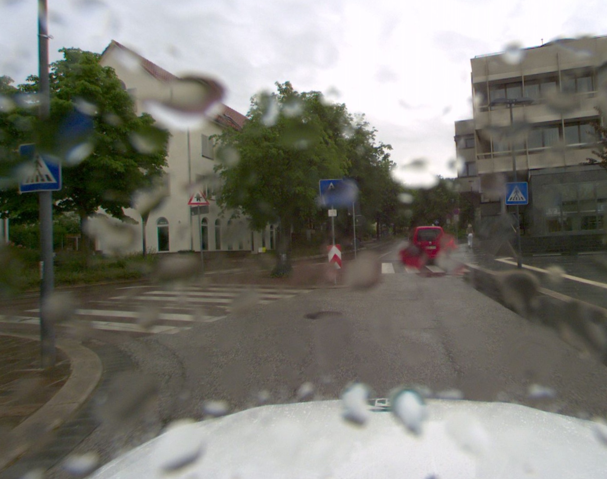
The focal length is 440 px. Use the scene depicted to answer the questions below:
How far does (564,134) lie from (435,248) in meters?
22.0

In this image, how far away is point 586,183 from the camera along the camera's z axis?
24.0m

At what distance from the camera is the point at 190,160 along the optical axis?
32368mm

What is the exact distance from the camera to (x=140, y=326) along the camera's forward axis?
8.86 m

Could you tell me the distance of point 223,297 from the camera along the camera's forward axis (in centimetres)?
1229

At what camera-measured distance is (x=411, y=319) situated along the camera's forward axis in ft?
25.0

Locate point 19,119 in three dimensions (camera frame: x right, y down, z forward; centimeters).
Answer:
(-334, -144, 597)

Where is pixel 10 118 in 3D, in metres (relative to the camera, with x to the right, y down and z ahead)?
(-3.45, -1.45, 5.99)

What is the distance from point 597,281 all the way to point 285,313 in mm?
8263

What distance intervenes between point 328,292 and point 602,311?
6697mm

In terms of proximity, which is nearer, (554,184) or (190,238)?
(554,184)

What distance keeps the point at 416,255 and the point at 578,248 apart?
25.4 feet

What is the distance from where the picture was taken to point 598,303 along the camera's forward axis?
784cm

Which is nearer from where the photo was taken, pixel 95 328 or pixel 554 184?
pixel 95 328

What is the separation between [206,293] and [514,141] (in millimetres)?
30993

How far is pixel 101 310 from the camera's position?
434 inches

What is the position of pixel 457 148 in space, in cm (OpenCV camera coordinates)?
(1911, -1108, 5122)

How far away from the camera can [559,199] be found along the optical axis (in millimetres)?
24660

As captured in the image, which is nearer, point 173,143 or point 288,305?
point 288,305

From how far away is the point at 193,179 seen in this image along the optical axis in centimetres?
3264

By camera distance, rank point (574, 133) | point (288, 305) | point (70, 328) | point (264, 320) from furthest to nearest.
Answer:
point (574, 133) → point (288, 305) → point (70, 328) → point (264, 320)

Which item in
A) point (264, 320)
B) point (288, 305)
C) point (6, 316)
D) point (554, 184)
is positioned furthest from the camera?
point (554, 184)

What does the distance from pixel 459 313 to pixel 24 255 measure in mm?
21465
